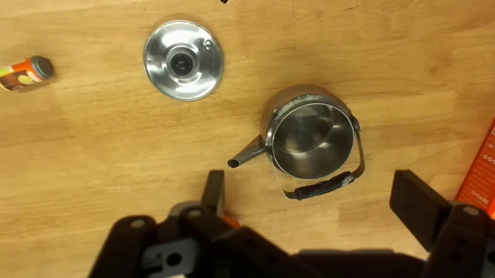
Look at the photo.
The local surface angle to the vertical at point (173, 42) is 76 deg.
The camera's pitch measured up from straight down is 22 deg.
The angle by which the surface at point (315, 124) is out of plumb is 89 deg.
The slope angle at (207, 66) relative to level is 15 deg.
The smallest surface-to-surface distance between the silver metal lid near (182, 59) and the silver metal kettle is 0.063 m.
